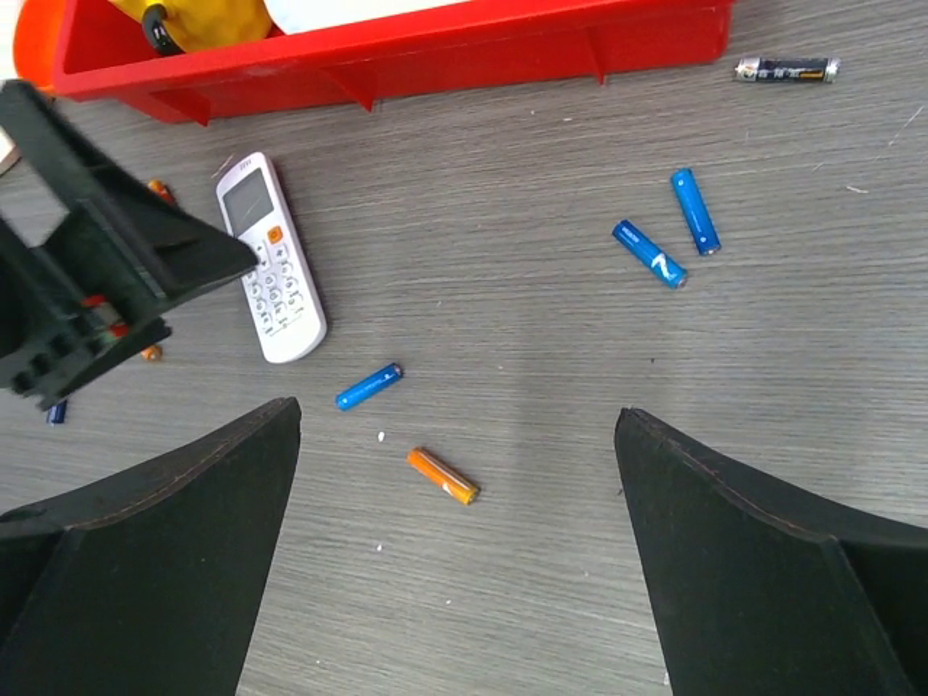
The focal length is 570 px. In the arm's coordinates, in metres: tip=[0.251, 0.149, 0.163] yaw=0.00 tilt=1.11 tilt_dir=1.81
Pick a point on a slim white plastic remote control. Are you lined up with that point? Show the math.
Slim white plastic remote control: pixel (282, 293)
Where the gripper would land if lowered vertically: (587, 433)
Gap right in the picture ≈ -0.175 m
Gap up in the picture ≈ 0.083 m
Picture right, in the arm's axes = (cos(yaw), sin(yaw)) = (cos(0.00), sin(0.00)) = (1.000, 0.000)
Picture up, in the arm's axes = (-sin(yaw), cos(yaw)) = (0.000, 1.000)
Move = gap right × picture right + gap up × picture up = -0.175 × (1.000, 0.000) + 0.083 × (0.000, 1.000) = (-0.175, 0.083) m
Target = tip + move = (0.251, 0.149) + (-0.175, 0.083) = (0.076, 0.232) m
Distance to move = √((-0.175)² + 0.083²) = 0.194 m
Lined up (within 0.02 m)? 0.194 ≥ 0.02, so no
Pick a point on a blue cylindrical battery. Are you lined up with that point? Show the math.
Blue cylindrical battery: pixel (627, 232)
Where the gripper would land if lowered vertically: (587, 433)
Gap right in the picture ≈ 0.025 m
Gap up in the picture ≈ 0.097 m
Picture right, in the arm's axes = (cos(yaw), sin(yaw)) = (cos(0.00), sin(0.00)) = (1.000, 0.000)
Picture up, in the arm's axes = (-sin(yaw), cos(yaw)) = (0.000, 1.000)
Move = gap right × picture right + gap up × picture up = 0.025 × (1.000, 0.000) + 0.097 × (0.000, 1.000) = (0.025, 0.097) m
Target = tip + move = (0.251, 0.149) + (0.025, 0.097) = (0.276, 0.246) m
Distance to move = √(0.025² + 0.097²) = 0.100 m
Lined up (within 0.02 m)? 0.100 ≥ 0.02, so no
